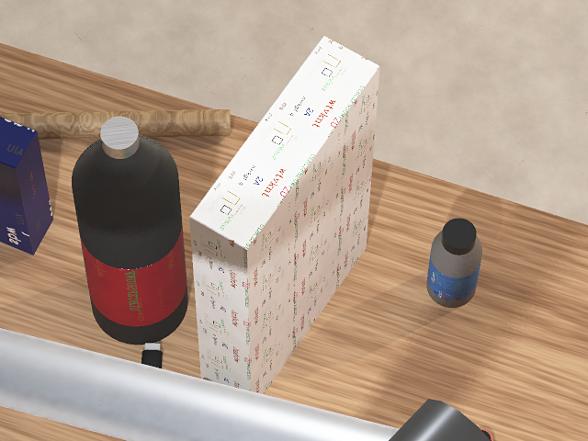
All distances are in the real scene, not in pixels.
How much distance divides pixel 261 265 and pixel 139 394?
14.01 inches

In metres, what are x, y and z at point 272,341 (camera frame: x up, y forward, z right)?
(-0.104, 2.006, -0.019)

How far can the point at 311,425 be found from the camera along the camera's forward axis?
1.445 metres

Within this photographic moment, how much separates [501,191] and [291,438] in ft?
4.932

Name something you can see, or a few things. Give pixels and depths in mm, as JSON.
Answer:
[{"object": "box", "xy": [285, 220], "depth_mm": 1839}]

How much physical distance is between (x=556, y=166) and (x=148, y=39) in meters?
0.550

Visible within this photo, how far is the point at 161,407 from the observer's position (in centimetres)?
149.5

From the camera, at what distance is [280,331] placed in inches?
79.29

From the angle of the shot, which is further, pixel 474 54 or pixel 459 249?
pixel 474 54

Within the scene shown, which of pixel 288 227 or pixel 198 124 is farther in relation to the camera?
pixel 198 124

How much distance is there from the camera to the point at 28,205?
6.777 ft

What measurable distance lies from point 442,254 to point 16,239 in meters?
0.390

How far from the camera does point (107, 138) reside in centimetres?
184.2

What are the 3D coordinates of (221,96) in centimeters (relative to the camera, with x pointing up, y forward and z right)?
(15.8, 297.6, -9.2)

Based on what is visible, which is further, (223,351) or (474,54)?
(474,54)

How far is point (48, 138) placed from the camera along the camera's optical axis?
218.6 centimetres

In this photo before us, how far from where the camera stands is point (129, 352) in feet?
6.881

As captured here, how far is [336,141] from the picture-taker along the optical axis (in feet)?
6.092
